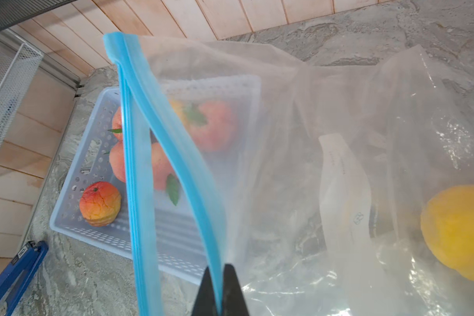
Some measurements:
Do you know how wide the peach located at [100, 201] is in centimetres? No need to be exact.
7
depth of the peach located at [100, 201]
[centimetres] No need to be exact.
45
